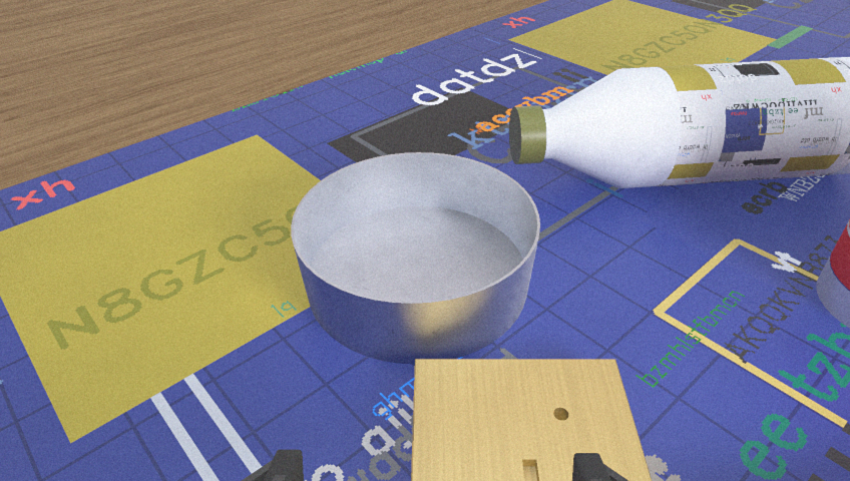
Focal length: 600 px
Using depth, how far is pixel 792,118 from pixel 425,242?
18.9 cm
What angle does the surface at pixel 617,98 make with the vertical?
54 deg
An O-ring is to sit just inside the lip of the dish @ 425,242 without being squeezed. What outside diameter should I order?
10.2 cm
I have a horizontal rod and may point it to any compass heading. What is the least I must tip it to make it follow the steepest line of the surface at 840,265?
90 deg
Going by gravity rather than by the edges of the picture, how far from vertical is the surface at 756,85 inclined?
64 deg
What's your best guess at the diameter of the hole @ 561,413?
0.5 cm
